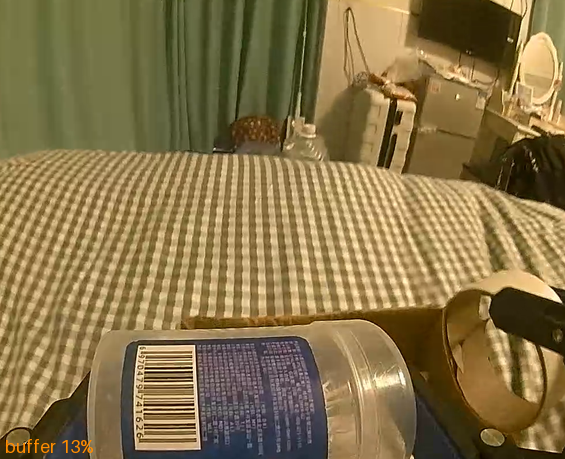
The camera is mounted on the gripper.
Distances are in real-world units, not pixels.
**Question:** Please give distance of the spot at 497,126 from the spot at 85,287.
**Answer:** 88.6 inches.

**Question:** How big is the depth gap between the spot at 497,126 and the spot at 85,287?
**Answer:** 57.6 inches.

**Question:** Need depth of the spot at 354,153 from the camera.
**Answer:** 76.6 inches.

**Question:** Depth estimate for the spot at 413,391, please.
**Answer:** 3.6 inches.

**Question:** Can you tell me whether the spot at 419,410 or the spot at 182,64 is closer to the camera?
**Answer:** The spot at 419,410.

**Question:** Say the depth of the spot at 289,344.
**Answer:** 3.8 inches.

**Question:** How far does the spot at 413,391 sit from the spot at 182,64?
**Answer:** 87.9 inches.

